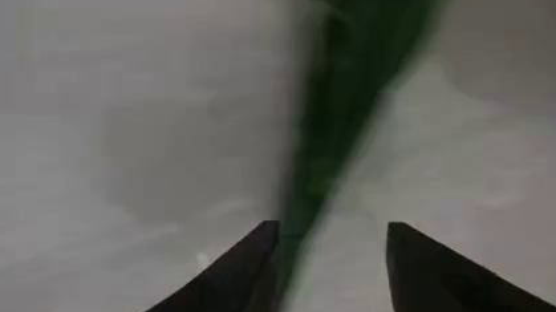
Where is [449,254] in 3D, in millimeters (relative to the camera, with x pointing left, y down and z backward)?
(-33, 19, -81)

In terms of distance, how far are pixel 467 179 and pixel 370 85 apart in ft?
0.165

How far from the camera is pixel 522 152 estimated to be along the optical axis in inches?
5.93

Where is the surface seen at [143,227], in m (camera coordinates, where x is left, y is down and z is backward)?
(0.046, 0.025, -0.149)

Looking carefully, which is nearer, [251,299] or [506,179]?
[251,299]

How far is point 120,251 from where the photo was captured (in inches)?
5.93

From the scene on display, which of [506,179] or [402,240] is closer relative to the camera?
[402,240]

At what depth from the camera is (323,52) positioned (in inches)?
5.41

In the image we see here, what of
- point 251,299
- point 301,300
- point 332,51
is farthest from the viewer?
point 301,300

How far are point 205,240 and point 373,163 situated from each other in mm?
65

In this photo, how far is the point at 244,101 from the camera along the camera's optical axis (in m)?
0.141

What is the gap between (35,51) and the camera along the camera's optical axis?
0.441 ft

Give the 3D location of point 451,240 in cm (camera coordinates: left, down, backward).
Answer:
(-6.5, 3.2, -15.7)

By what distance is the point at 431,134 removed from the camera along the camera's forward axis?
0.147m

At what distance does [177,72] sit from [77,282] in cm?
8.2

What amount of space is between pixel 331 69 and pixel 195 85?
4.4cm

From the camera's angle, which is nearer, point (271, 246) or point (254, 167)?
point (271, 246)

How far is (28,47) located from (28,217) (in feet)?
0.182

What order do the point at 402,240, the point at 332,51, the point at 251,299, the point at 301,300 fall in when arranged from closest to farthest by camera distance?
the point at 251,299
the point at 402,240
the point at 332,51
the point at 301,300

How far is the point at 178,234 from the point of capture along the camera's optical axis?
0.150 metres

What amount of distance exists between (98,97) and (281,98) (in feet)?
0.190

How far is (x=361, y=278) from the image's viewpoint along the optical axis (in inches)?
6.20

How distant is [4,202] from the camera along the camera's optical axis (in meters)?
0.145
